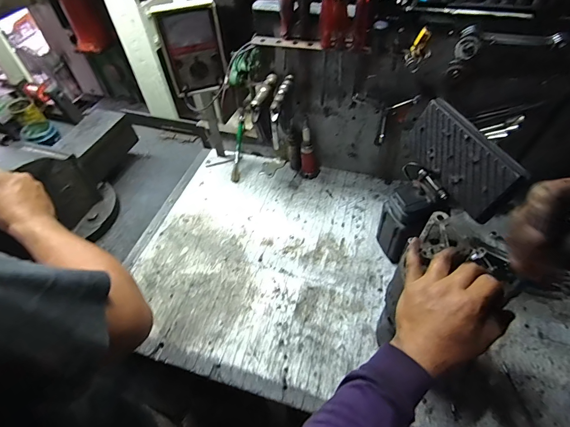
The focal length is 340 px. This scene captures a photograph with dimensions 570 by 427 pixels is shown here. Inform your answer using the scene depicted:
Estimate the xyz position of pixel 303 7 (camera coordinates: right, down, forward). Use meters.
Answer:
(0.033, -0.372, 0.606)

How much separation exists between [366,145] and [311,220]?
0.233 metres

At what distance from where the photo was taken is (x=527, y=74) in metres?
0.577

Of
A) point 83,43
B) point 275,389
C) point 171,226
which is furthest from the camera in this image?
point 83,43

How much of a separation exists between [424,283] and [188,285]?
1.631 feet

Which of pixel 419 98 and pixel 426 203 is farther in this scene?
pixel 419 98

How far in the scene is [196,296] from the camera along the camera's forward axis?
0.708 metres

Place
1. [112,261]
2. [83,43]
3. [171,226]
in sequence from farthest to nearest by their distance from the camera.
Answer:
[83,43] > [171,226] > [112,261]

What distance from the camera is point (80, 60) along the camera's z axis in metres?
1.559

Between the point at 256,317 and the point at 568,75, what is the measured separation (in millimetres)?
699

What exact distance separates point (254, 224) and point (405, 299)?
1.518ft

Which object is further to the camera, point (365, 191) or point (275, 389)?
point (365, 191)

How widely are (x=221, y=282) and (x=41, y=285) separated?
43.1cm

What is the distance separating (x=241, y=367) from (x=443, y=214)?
1.433 ft

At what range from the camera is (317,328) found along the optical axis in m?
0.649

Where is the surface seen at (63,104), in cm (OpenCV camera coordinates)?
(-71.6, -35.2, 108.6)

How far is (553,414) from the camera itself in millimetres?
541

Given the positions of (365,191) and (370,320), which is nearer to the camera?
(370,320)

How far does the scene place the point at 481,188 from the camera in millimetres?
517

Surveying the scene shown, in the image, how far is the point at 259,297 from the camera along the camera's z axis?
69.5 cm

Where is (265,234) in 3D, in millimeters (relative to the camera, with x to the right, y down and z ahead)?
(-47, 50, 795)

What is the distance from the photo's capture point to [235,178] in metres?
0.908

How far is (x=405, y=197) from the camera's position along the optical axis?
2.019 feet
